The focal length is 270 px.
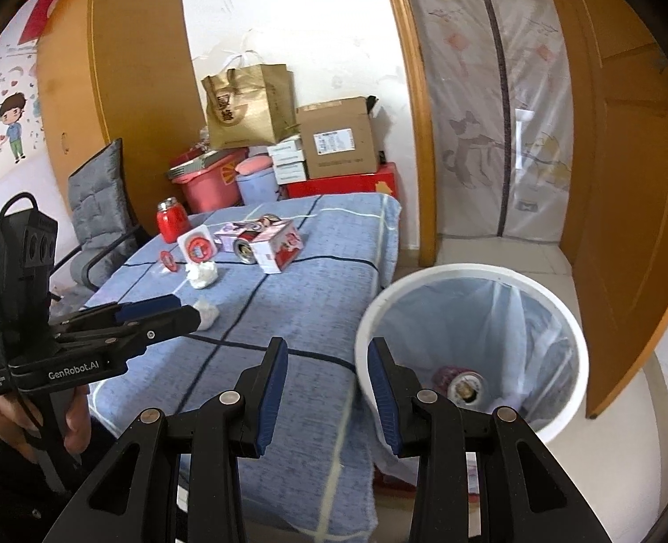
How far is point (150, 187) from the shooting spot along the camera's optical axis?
0.84 m

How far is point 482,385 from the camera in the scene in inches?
10.10

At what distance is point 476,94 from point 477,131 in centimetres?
18.2

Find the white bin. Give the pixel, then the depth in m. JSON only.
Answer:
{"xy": [363, 334], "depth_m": 0.256}

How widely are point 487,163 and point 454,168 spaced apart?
17.4cm

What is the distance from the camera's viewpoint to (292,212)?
57.2 cm

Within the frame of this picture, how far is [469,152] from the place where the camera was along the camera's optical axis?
3.561ft

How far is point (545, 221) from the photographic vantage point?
111.1 cm

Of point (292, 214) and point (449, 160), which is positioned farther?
point (449, 160)

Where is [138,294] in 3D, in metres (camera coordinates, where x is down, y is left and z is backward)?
(0.041, 0.357, -0.402)

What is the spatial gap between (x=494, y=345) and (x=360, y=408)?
216mm

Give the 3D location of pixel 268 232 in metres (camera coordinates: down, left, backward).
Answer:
(-0.055, 0.091, -0.374)

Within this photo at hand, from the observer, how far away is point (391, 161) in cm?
98.2

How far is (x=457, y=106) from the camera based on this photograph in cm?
97.3

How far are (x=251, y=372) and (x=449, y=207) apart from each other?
4.588 feet

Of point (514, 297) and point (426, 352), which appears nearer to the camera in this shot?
point (514, 297)

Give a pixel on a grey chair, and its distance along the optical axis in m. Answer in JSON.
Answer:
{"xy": [102, 211], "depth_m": 0.600}

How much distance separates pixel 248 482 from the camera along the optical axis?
150 mm

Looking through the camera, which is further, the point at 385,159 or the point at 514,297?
the point at 385,159
